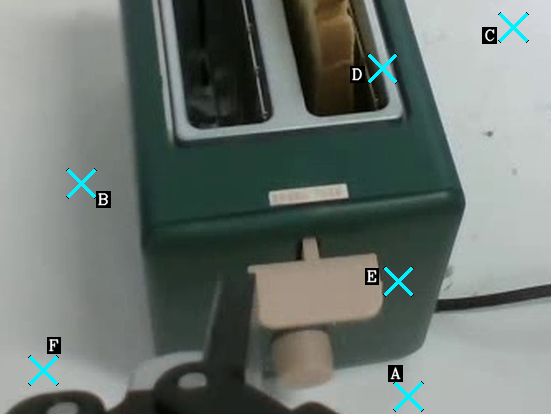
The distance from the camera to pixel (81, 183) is 57 cm.
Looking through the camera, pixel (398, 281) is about 42 cm away.
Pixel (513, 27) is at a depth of 64 cm.
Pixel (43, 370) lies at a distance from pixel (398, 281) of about 19 cm.
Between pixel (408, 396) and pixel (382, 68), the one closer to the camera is pixel (382, 68).
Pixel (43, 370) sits 51 cm from the camera.
